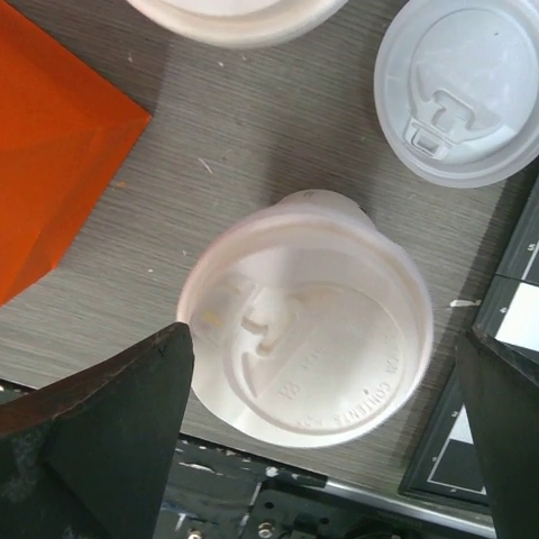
Prompt: My fingers vs the white lid at (473, 62): how far apart, left to right? In centimeters, please. Tell me briefly.
Response: It comes to 7.0 centimetres to the right.

Prompt: If I'm looking through this camera, how far away is the white lid at (473, 62)? In centimeters, please. Tell me briefly.
Response: About 23.0 centimetres.

